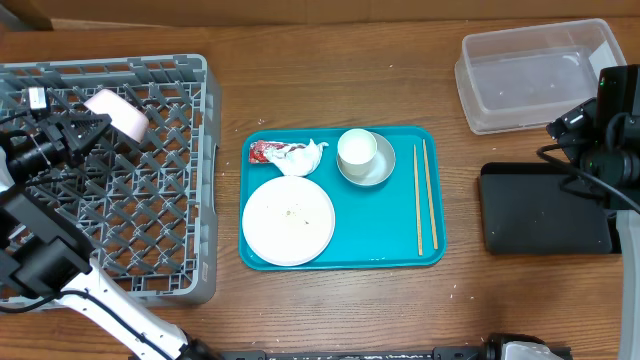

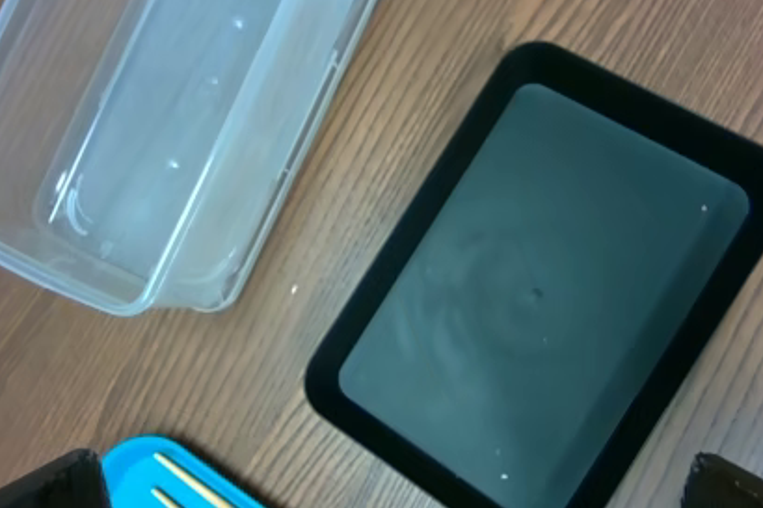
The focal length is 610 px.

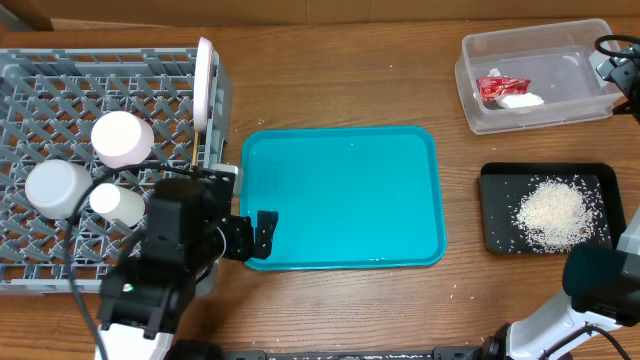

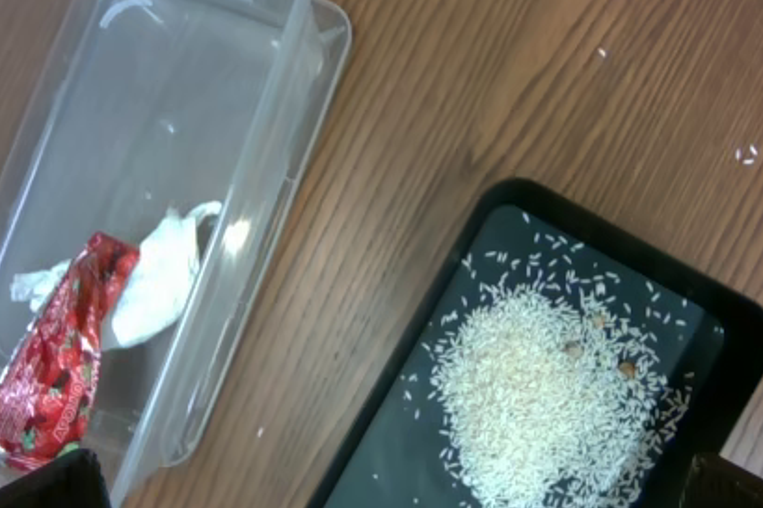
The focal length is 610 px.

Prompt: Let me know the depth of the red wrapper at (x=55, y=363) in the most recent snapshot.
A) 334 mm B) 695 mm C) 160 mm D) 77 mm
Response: A) 334 mm

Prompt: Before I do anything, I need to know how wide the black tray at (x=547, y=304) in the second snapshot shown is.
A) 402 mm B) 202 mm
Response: B) 202 mm

